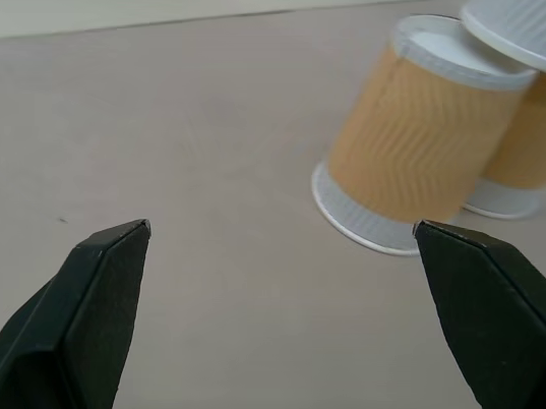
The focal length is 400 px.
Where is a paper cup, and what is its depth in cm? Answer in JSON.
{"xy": [422, 133], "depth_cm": 16.2}
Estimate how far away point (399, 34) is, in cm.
16.2
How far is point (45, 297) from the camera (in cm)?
6.6
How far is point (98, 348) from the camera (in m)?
0.068
